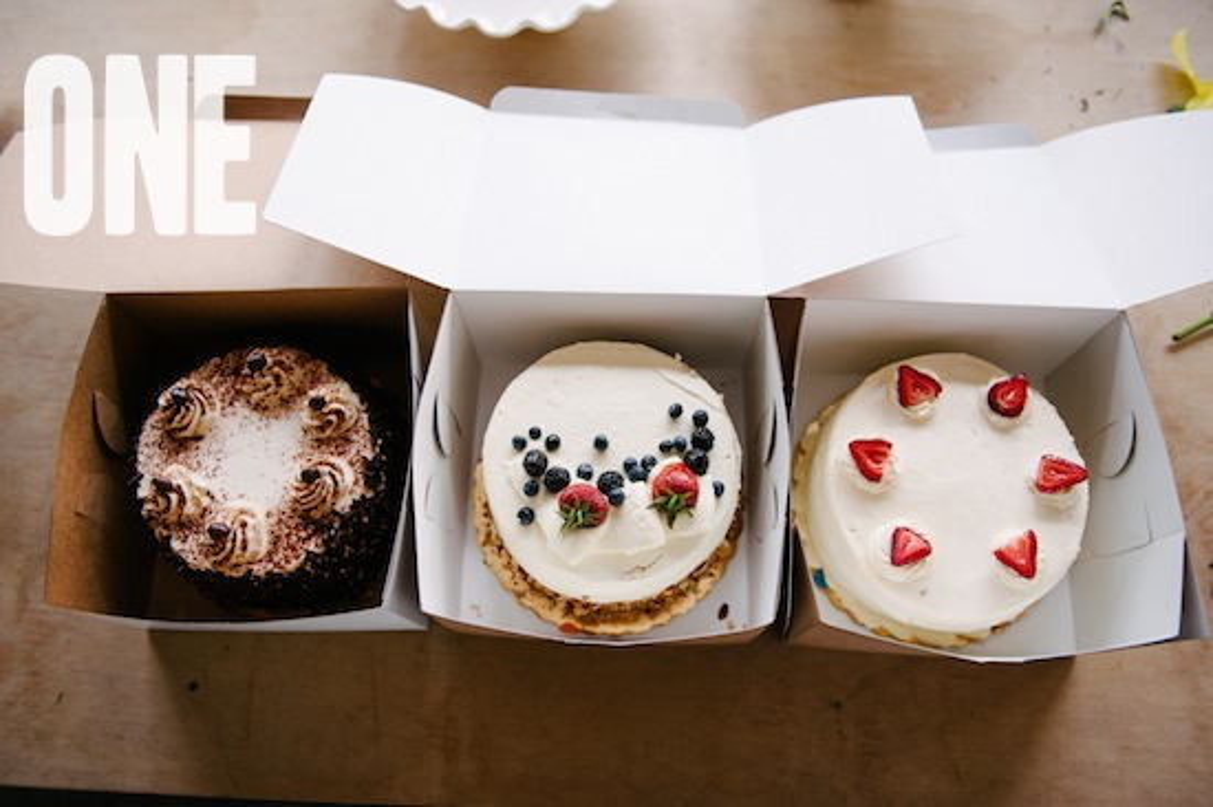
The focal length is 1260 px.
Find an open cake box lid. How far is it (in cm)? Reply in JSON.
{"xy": [603, 188], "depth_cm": 77.4}
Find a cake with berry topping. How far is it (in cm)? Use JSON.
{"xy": [940, 499], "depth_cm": 77.1}
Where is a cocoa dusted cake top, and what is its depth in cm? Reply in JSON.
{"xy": [254, 461], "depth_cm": 76.3}
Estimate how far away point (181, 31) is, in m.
0.924
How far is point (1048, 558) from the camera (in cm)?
75.7
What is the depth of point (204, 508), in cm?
74.8
